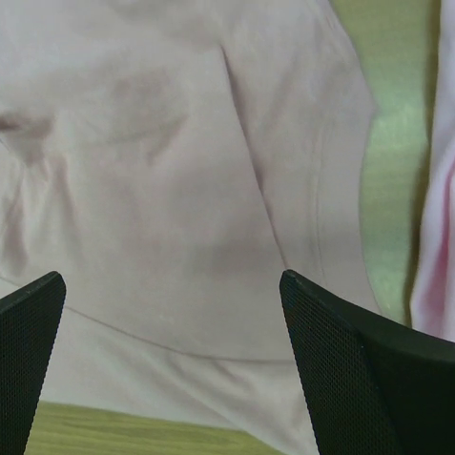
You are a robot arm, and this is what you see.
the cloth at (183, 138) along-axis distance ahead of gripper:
10.6 centimetres
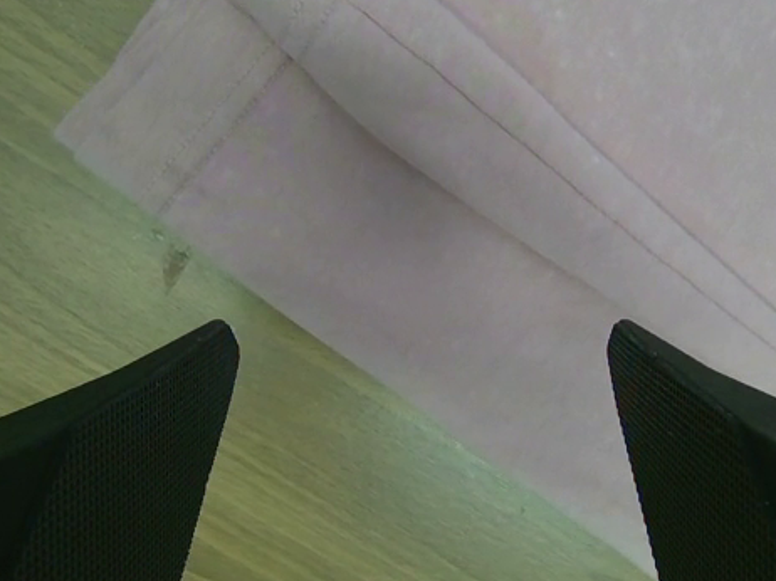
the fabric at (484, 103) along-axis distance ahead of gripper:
8.0 centimetres
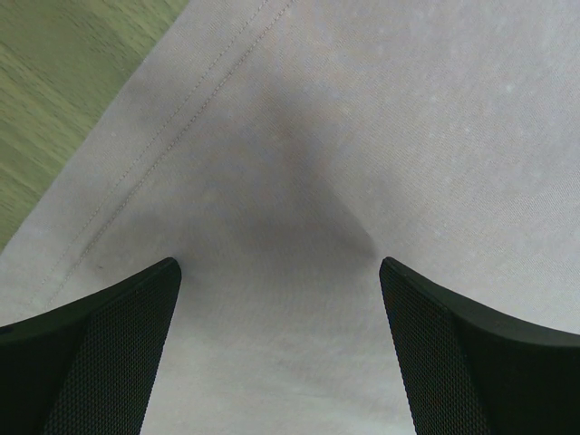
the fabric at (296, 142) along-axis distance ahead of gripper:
3.4 centimetres
